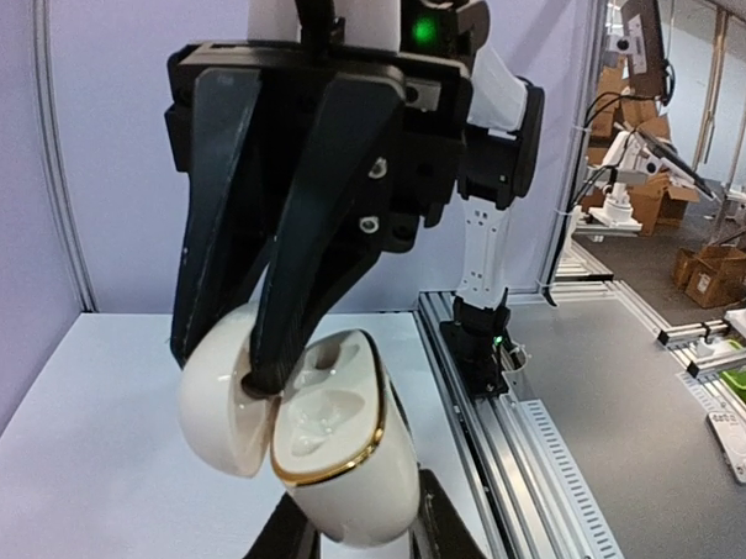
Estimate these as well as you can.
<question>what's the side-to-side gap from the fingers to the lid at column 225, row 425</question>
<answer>For the lid at column 225, row 425: 23 millimeters left.</answer>
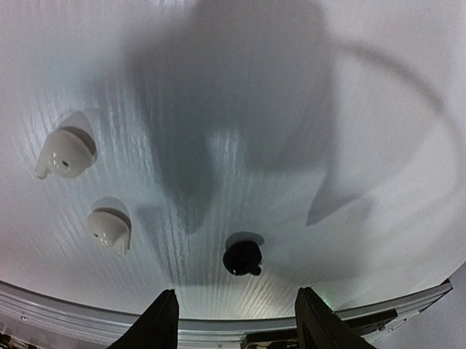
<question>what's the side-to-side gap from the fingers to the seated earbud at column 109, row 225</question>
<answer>For the seated earbud at column 109, row 225: 53 millimeters left.</answer>
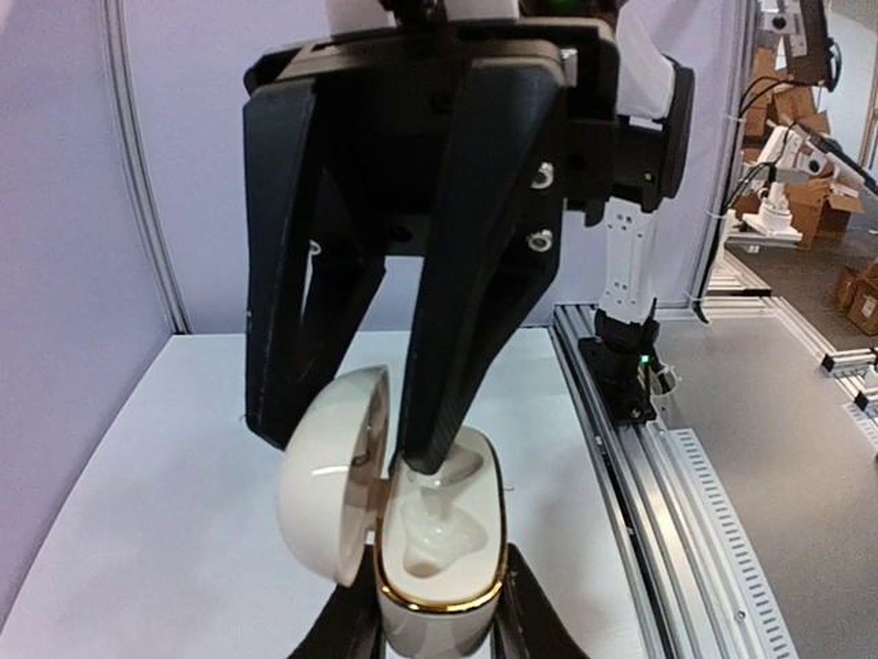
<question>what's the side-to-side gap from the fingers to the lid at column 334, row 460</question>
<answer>For the lid at column 334, row 460: 16 millimeters left.</answer>
